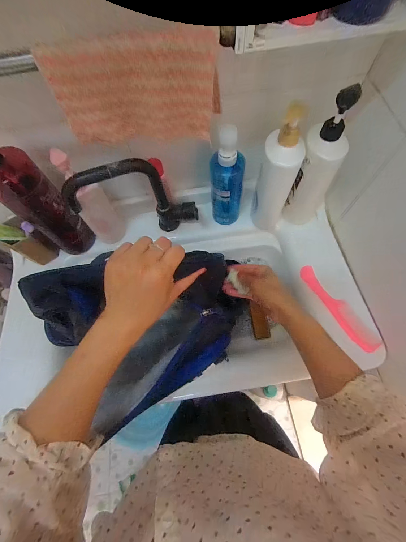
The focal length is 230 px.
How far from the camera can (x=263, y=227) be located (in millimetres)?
601

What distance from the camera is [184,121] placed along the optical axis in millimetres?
344

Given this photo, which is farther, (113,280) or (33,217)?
(33,217)

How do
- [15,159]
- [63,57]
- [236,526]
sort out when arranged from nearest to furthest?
[236,526] < [63,57] < [15,159]

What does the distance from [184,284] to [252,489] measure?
216 mm

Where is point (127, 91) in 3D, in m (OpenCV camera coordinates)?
(-0.097, -0.229, 0.297)

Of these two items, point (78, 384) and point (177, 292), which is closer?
point (78, 384)

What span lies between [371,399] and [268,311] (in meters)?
0.160

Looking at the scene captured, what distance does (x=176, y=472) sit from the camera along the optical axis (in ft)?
0.924

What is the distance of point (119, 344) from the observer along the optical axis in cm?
25.4

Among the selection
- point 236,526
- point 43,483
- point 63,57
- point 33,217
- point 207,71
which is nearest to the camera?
point 236,526

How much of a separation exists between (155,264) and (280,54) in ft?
1.275

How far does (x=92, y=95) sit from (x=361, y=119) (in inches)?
18.29

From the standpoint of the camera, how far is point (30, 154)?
40.2 cm

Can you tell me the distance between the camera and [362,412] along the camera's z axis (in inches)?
10.55

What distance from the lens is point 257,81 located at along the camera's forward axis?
0.398m

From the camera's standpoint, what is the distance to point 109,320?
0.835 ft

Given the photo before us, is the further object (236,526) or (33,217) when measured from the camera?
(33,217)

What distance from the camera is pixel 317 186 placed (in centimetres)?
47.8

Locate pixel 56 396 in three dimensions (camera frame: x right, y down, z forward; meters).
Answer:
(-0.145, 0.124, 0.229)

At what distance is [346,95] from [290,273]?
1.176 feet

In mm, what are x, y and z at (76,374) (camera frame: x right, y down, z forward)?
(-129, 106, 236)

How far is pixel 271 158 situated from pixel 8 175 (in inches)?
17.96
